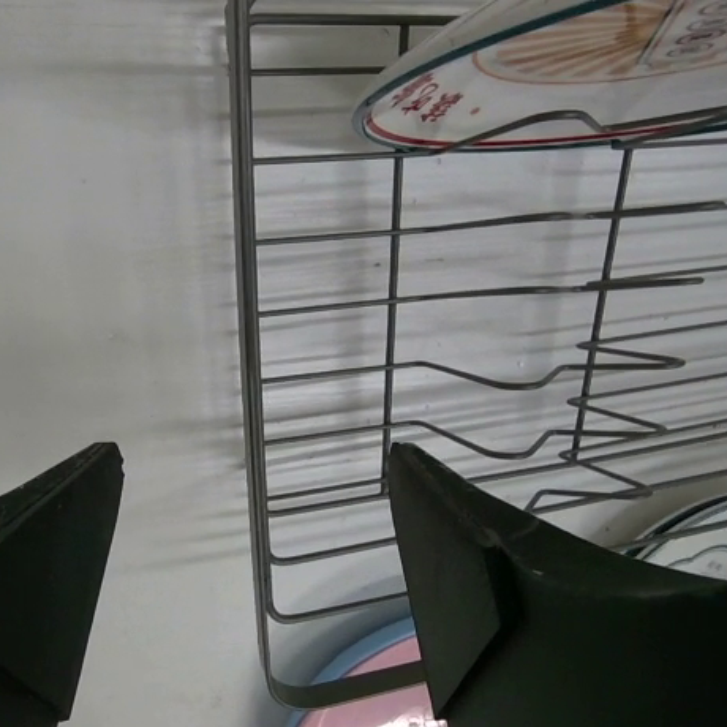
1. Measure the sideways offset of the pink plate at (387, 726) from the jaws. I need it in centimetres.
right 8
2. Which direction and how far sideways to align the fingertips with the dish rack at (609, 402)? I need it in centimetres.
right 20
3. What advance is still needed to bring the fingertips level with the dish rack at (609, 402)? I need it in centimetres. Number only.
14
